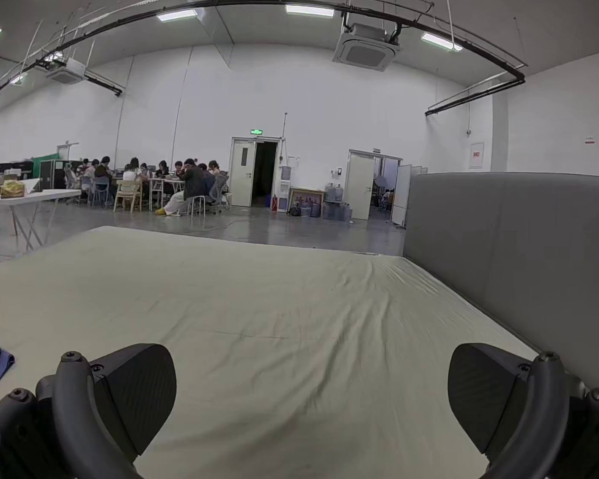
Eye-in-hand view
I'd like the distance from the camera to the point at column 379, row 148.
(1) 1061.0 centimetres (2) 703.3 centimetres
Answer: (2) 703.3 centimetres
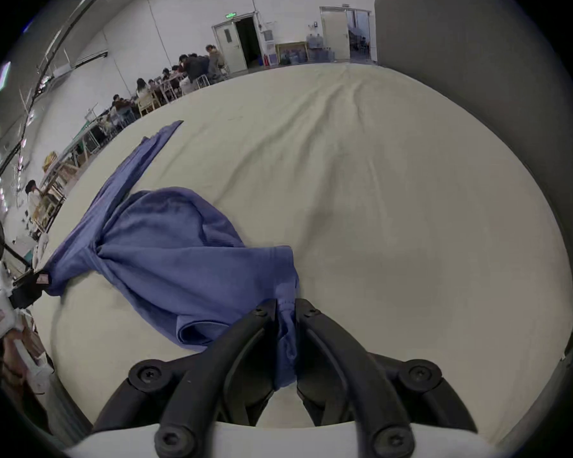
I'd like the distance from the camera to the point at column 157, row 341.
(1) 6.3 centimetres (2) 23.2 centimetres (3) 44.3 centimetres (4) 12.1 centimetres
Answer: (4) 12.1 centimetres
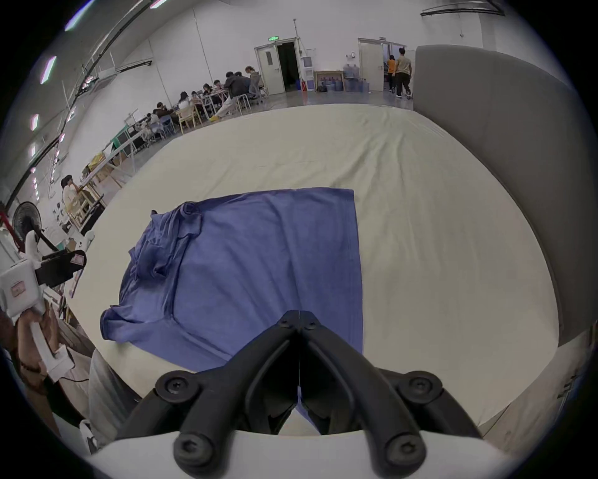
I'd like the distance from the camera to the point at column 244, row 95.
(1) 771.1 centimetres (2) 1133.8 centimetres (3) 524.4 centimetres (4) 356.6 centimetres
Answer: (4) 356.6 centimetres
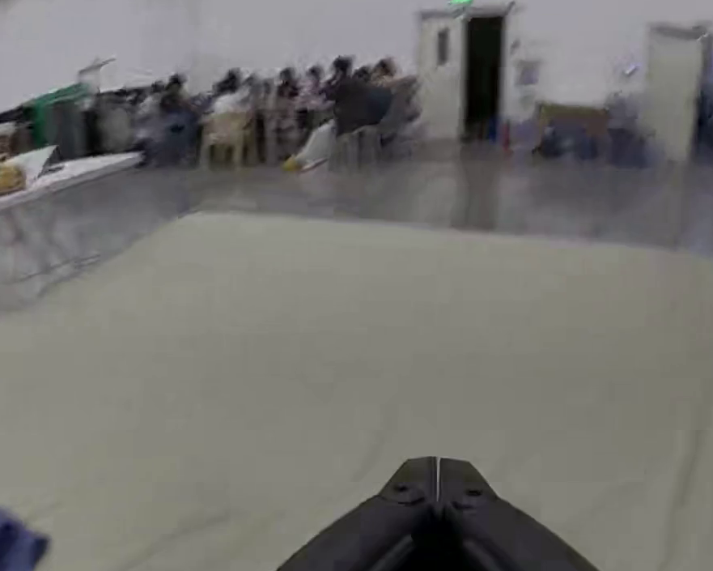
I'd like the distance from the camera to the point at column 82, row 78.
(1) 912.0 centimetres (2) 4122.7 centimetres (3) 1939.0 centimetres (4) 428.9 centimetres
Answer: (1) 912.0 centimetres
